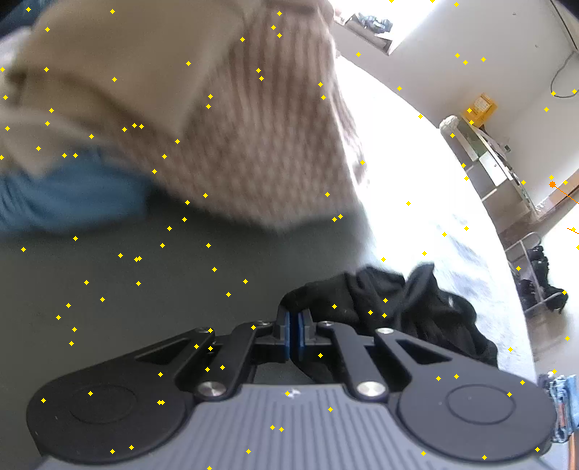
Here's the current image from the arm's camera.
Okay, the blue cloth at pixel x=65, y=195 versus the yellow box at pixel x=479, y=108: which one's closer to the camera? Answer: The blue cloth
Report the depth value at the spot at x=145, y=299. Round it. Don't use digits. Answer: Seven inches
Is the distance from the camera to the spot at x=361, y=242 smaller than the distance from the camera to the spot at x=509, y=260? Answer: Yes
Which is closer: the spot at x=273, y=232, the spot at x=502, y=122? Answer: The spot at x=273, y=232
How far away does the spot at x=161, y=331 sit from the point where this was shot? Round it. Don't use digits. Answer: Six inches
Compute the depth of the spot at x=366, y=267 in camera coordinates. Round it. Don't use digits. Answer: Eleven inches
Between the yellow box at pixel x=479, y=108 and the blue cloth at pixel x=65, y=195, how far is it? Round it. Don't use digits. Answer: Ninety inches
